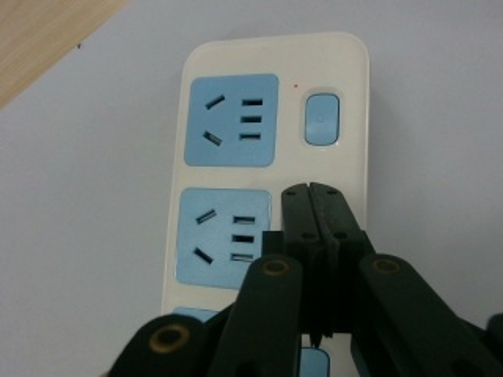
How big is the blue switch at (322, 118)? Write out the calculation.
Actual size ≈ 1.8 cm
Endpoints: (322, 95), (322, 145)
Apparent size = 145 - 95 = 50 px
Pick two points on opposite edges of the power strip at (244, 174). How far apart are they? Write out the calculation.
Actual size ≈ 7.0 cm
Endpoints: (173, 172), (366, 179)
Apparent size = √((366 - 173)² + (179 - 172)²) = 193 px
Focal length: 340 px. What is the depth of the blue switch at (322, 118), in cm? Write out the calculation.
Depth = focal length · actual size / apparent size = 340 · 1.8 / 50 = 12.2 cm
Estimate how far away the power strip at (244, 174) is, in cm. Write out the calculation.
Depth = focal length · actual size / apparent size = 340 · 7.0 / 193 = 12.3 cm
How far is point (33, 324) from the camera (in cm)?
16.7
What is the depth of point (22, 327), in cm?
16.8
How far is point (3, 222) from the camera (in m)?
0.180
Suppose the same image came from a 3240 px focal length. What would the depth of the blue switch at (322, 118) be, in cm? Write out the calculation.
Depth = focal length · actual size / apparent size = 3240 · 1.8 / 50 = 116.6 cm
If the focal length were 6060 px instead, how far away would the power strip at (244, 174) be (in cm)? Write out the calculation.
Depth = focal length · actual size / apparent size = 6060 · 7.0 / 193 = 219.8 cm
